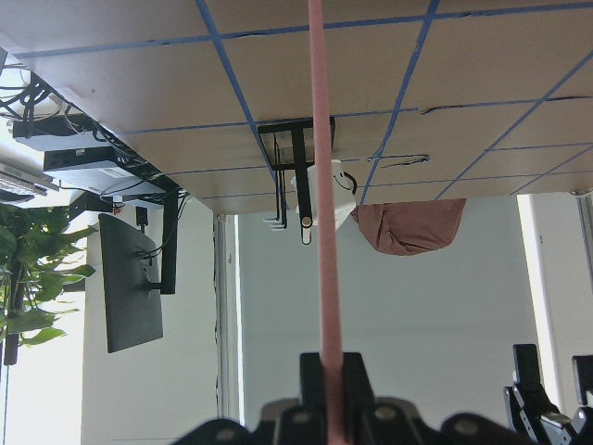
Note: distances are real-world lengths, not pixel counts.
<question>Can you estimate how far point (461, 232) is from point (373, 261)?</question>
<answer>0.53 metres</answer>
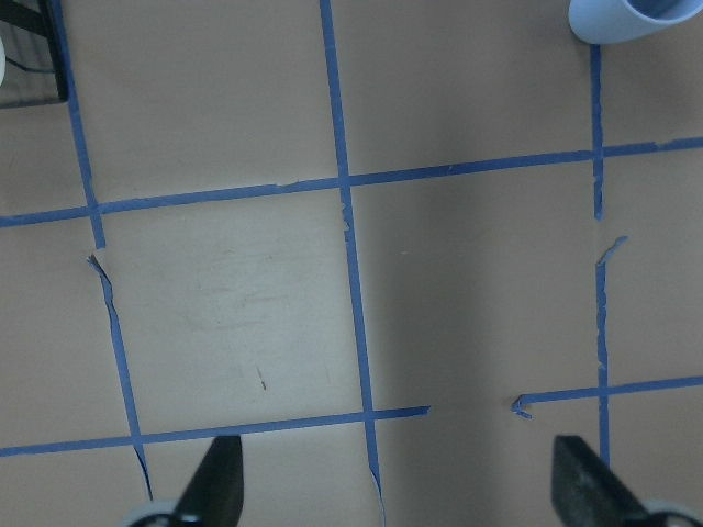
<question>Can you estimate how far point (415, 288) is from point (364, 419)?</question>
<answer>0.15 metres</answer>
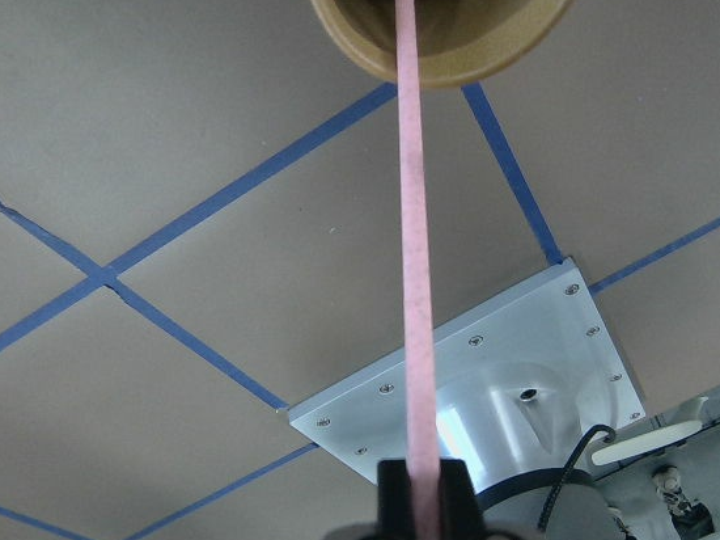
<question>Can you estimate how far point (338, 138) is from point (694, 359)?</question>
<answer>0.43 metres</answer>
